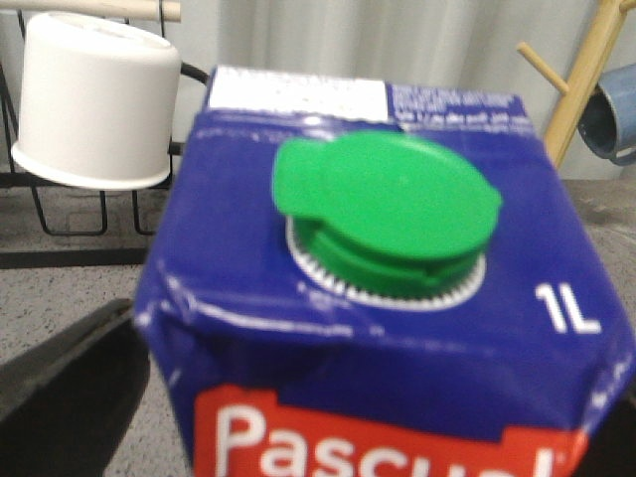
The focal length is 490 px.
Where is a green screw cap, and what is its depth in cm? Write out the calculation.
Position in the image: (394, 213)
Edge pixels: (273, 176), (487, 244)
Size in the image = sqrt((487 - 273)^2 + (244 - 176)^2) = 225 px
Real size: about 3.2 cm
Depth = focal length * real size / size in the image = 490 * 3.2 / 225 = 7.0 cm
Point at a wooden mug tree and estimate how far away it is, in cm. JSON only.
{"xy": [597, 47], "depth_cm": 37.2}
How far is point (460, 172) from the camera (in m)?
0.077
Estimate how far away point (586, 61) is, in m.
0.380
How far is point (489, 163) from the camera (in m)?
0.094
